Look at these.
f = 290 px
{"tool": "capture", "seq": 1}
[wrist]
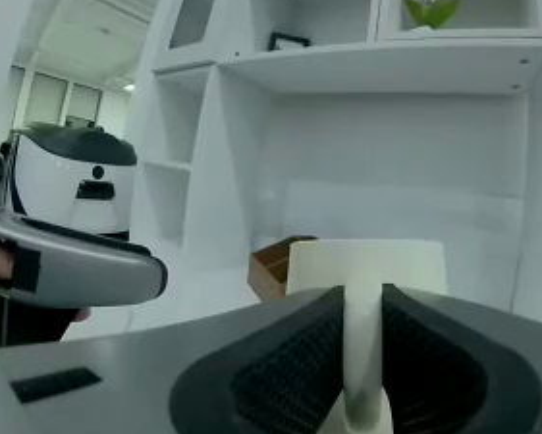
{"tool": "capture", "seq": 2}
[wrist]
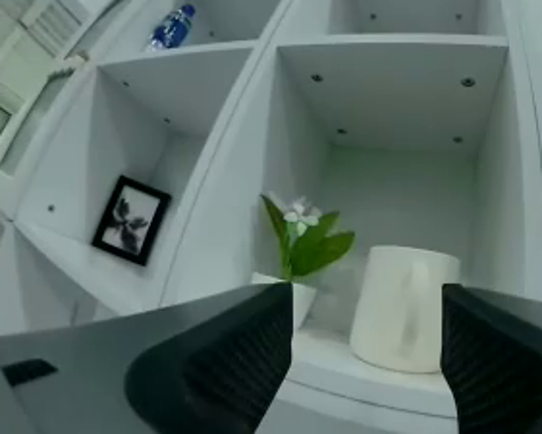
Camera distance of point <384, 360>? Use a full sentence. The distance from the camera to point <384, 360> comes out to 7.4 inches.
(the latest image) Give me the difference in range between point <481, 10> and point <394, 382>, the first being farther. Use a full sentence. From the viewpoint, point <481, 10> is farther than point <394, 382> by approximately 5.3 inches.
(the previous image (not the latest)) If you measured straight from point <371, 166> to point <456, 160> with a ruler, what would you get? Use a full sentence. The real-world distance between point <371, 166> and point <456, 160> is approximately 8.2 inches.
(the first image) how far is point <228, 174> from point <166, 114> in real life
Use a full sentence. The distance separating point <166, 114> and point <228, 174> is roughly 12.0 inches.
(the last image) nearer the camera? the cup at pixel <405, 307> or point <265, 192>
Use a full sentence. Comparing how far the cup at pixel <405, 307> and point <265, 192> are from the camera, the nearer is the cup at pixel <405, 307>.
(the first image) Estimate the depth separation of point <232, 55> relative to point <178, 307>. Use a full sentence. Subtracting the depth of point <178, 307> from that of point <232, 55> gives 4.1 inches.
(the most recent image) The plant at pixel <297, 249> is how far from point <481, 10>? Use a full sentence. Between point <481, 10> and the plant at pixel <297, 249>, the distance is 18.3 inches.
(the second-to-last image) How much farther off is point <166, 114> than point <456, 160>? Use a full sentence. The depth offset of point <166, 114> relative to point <456, 160> is 12.8 inches.
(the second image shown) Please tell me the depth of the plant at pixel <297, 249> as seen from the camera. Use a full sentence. The camera depth at the plant at pixel <297, 249> is 11.8 inches.
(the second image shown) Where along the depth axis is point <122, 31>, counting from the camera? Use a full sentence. Seen from the camera, point <122, 31> lies at a depth of 20.7 inches.
